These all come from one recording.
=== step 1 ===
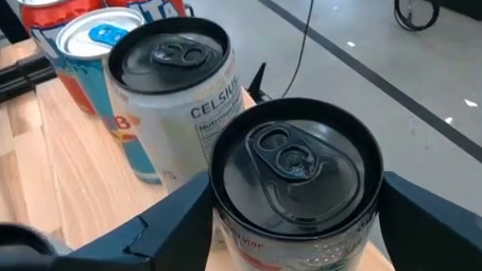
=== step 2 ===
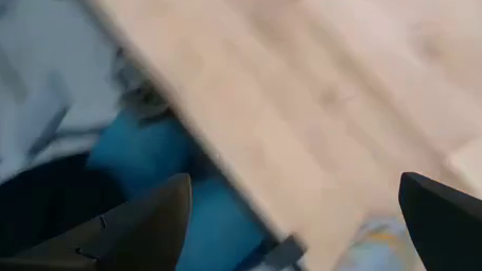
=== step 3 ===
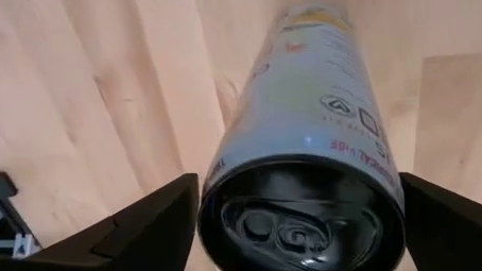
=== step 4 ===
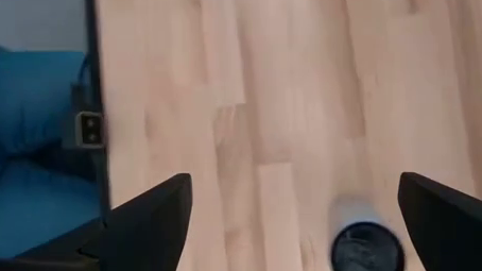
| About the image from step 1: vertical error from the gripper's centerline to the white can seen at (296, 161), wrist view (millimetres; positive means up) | 7 |
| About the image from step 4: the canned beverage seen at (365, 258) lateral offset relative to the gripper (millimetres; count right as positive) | 62 |
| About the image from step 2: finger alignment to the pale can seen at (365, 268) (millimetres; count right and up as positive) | 62, -129 |
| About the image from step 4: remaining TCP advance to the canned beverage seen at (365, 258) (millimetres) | 105 |
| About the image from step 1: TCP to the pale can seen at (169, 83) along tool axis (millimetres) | 46 |
